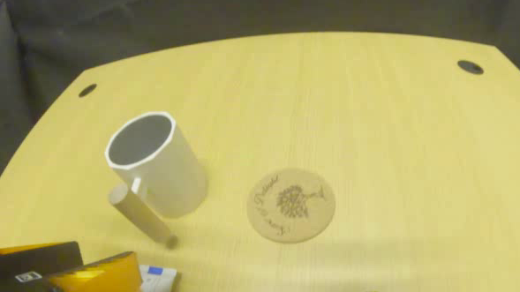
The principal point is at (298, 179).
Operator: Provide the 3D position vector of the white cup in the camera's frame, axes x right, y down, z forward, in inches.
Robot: (-4.6, -0.6, 9.8)
